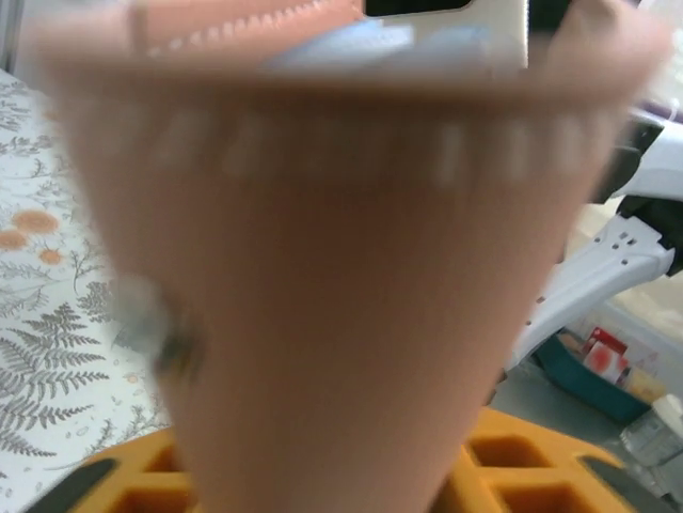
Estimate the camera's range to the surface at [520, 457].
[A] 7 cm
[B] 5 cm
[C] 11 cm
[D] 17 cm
[A]
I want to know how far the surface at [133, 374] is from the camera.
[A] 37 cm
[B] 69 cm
[A]
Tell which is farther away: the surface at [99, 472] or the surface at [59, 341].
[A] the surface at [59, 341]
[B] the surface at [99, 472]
[A]
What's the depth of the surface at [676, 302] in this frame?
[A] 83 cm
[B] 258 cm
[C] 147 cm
[A]
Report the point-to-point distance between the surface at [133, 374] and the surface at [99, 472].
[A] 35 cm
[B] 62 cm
[A]
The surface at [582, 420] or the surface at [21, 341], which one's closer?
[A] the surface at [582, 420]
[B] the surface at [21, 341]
[B]
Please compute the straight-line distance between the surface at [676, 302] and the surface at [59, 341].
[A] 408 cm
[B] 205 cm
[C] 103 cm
[C]
